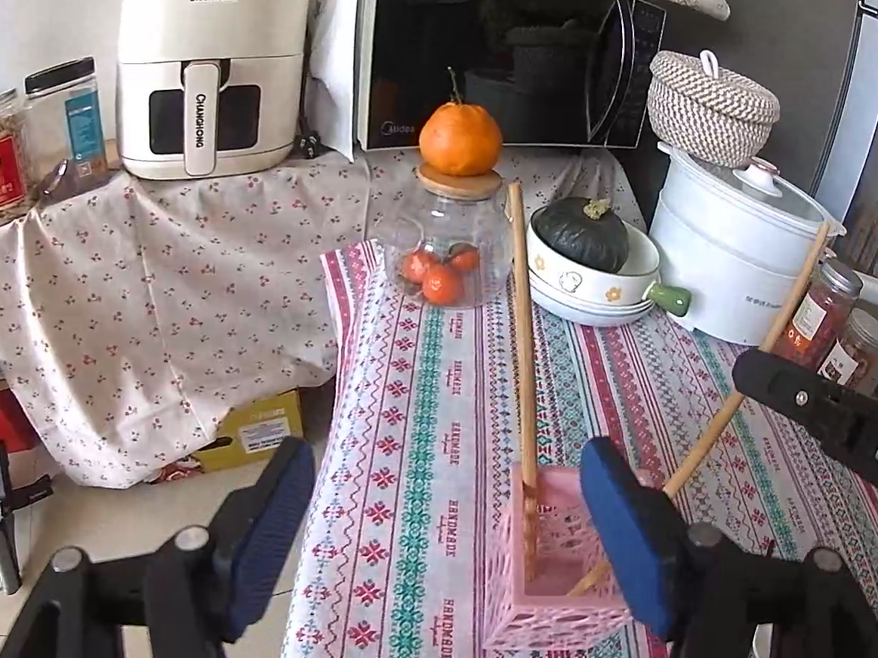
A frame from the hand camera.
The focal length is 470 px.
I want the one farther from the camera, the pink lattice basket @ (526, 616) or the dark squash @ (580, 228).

the dark squash

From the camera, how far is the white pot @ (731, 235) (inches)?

15.9 in

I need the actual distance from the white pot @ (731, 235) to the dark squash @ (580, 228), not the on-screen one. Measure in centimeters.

16.4 cm

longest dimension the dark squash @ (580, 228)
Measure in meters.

0.102 m

